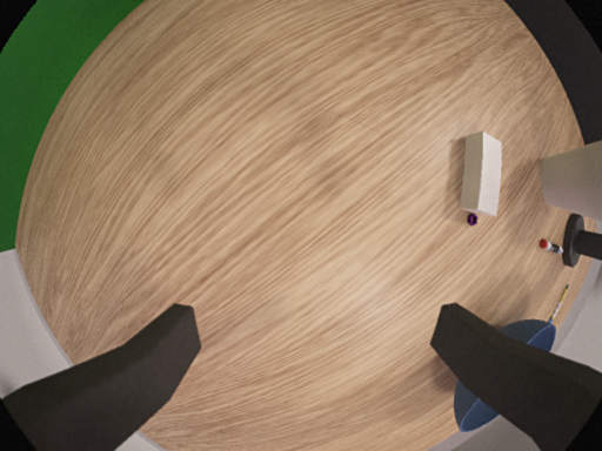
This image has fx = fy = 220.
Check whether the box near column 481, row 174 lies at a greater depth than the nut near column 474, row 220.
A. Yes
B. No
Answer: B
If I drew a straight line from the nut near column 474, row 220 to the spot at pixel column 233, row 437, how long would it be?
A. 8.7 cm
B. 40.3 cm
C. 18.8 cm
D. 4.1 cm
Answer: B
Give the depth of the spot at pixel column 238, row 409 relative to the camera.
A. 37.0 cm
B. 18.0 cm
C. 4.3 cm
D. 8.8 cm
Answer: B
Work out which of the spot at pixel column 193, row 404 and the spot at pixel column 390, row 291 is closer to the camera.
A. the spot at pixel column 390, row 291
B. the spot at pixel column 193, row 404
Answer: A
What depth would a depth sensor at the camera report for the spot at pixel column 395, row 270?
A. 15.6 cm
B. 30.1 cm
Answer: A
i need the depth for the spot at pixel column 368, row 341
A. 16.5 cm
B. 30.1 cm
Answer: A
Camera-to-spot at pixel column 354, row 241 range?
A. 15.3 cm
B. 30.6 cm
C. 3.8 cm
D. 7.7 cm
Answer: A
